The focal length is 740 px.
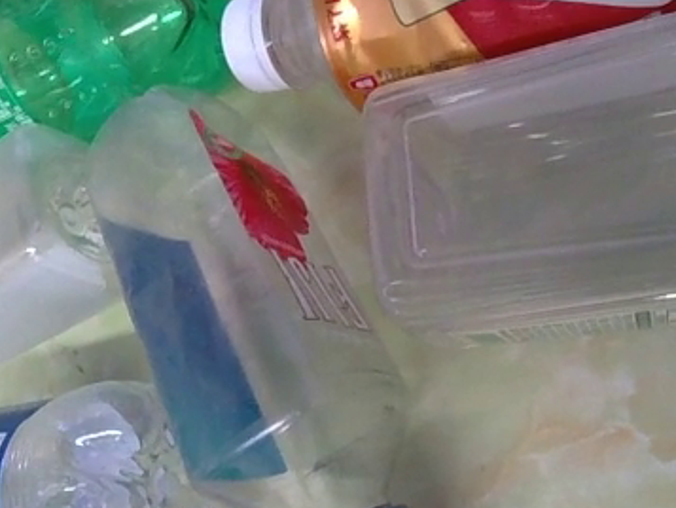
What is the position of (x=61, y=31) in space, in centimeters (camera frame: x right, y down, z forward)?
(-8.9, -7.1, 24.6)

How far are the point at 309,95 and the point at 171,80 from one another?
0.152 ft

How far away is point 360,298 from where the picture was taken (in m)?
0.230

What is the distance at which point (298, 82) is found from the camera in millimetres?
224

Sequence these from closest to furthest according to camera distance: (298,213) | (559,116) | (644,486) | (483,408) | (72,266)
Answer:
(559,116), (644,486), (483,408), (298,213), (72,266)

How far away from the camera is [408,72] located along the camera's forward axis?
0.628ft

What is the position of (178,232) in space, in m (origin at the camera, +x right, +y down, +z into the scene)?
(-0.043, -0.006, 0.200)

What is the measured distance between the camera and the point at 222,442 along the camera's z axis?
17.9cm

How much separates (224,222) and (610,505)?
12.2 centimetres

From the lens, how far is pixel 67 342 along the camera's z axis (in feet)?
0.964

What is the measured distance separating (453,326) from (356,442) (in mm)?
47

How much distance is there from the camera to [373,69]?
194 millimetres

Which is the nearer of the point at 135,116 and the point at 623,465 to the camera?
the point at 623,465

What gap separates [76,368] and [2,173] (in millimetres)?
83

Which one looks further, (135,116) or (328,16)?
(135,116)

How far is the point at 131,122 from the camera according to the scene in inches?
8.55

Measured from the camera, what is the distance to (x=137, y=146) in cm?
21.4
